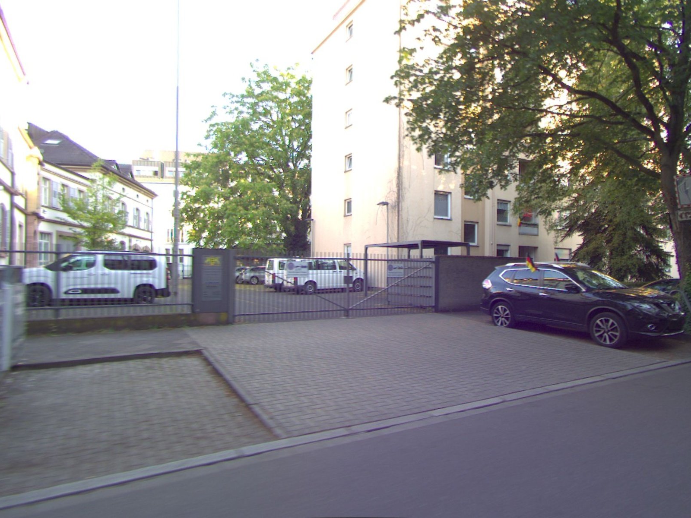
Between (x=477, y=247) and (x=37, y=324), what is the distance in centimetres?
2294

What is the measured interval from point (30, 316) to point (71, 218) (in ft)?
90.5

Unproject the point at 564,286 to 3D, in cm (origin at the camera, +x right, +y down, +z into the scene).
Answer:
(499, 61, 950)

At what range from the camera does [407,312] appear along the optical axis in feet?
40.4

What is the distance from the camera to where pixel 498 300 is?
11029mm

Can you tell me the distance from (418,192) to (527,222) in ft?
31.0

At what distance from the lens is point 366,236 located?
25.3 m

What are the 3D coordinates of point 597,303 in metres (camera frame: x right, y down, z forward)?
(5.30, 0.90, 8.75)

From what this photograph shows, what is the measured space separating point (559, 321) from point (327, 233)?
70.4ft

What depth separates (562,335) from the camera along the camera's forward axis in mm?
9337

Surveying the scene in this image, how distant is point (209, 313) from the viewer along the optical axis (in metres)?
10.0

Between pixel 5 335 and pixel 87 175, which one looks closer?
pixel 5 335

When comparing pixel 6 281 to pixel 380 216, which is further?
pixel 380 216

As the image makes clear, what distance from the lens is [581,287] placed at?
9.19m

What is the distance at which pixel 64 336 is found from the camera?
8214 mm

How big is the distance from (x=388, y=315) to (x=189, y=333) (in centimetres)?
537

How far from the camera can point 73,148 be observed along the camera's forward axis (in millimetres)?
38228

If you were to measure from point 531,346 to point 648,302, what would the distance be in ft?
8.51

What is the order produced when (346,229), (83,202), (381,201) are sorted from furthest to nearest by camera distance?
(83,202), (346,229), (381,201)

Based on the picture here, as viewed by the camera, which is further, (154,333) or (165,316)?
(165,316)

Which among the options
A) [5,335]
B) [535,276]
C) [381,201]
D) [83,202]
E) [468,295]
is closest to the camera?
[5,335]

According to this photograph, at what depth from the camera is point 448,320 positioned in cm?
1117

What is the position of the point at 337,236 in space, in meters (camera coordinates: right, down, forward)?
(-0.50, -1.47, 28.55)
